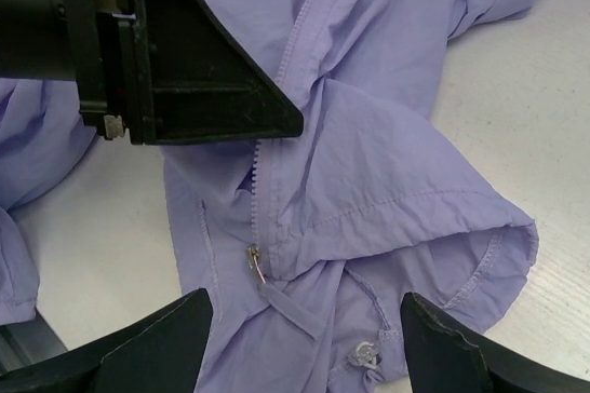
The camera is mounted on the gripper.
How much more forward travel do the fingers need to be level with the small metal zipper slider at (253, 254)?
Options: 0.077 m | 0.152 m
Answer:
0.077 m
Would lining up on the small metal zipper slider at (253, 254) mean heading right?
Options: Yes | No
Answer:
No
